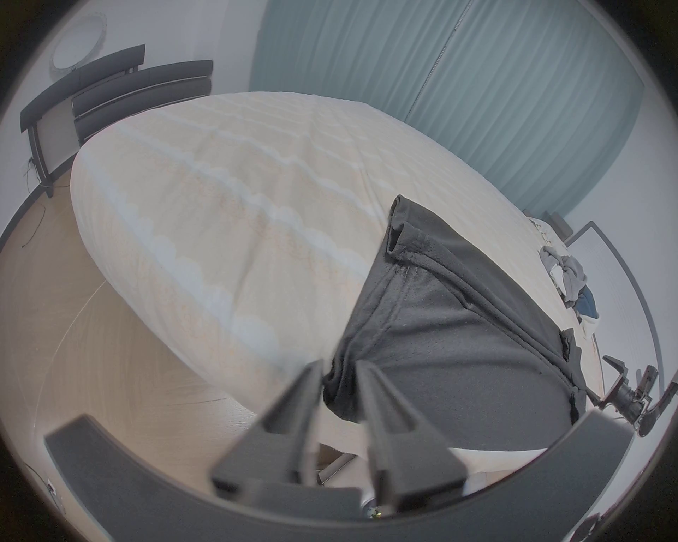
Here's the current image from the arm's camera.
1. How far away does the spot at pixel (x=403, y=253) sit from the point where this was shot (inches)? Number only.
6.3
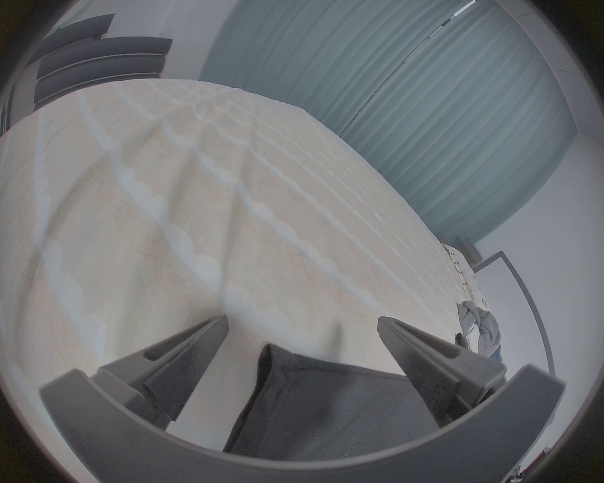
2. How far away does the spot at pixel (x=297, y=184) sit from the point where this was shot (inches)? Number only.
8.5
